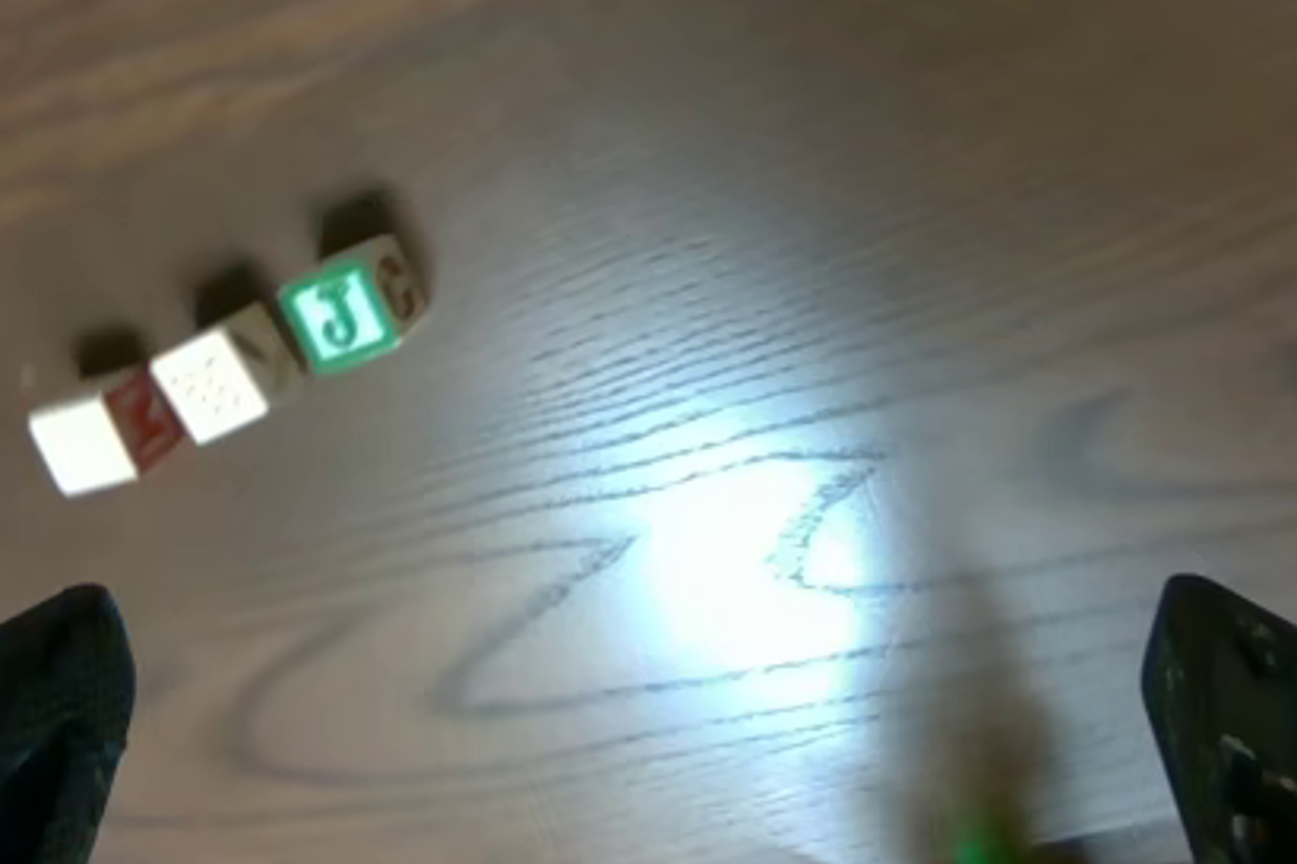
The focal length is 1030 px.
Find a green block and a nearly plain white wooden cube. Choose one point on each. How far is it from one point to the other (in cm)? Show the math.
Green block: pixel (333, 308), depth ≈ 31.1 cm
Nearly plain white wooden cube: pixel (229, 371), depth ≈ 32.1 cm
Gap in the image plane ≈ 4.1 cm
Depth gap = 32.1 − 31.1 = 1.0 cm
Distance = √(gap in the image plane² + depth gap²) = √(4.1² + 1.0²) = 4.2 cm
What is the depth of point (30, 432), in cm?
37.5
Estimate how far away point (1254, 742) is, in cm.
7.6
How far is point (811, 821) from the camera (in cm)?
37.9
